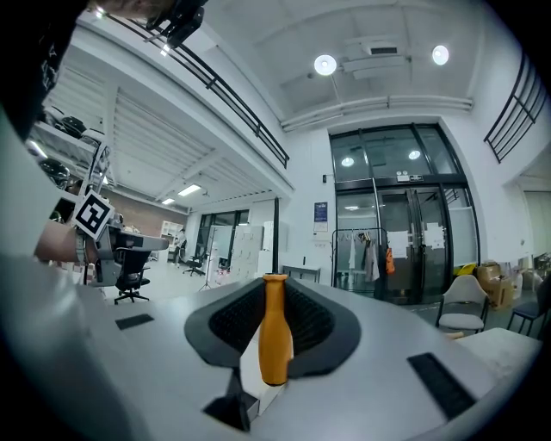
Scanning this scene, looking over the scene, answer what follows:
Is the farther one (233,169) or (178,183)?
(178,183)

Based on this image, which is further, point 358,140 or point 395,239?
point 358,140

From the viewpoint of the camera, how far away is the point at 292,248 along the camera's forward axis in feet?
9.419

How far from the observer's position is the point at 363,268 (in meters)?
2.197

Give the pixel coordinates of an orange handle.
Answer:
(274, 339)

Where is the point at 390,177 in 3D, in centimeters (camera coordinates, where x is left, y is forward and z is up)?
(-255.0, 229.6, 87.2)

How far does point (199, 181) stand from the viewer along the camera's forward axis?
3.134 m

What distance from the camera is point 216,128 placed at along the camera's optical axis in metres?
1.410

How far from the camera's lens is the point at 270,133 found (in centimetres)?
282.8

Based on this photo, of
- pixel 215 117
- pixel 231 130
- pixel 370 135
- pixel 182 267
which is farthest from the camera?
pixel 182 267

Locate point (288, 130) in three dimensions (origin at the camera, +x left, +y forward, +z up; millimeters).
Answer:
(-408, 3729, 2773)

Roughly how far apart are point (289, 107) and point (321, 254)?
15.327 feet

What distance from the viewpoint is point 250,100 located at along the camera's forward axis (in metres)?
2.410

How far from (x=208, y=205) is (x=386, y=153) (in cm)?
627.9

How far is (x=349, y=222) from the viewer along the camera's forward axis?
2.633 metres

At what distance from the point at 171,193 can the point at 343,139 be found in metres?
5.936

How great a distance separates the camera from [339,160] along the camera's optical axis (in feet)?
10.301

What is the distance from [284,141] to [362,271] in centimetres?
404.5
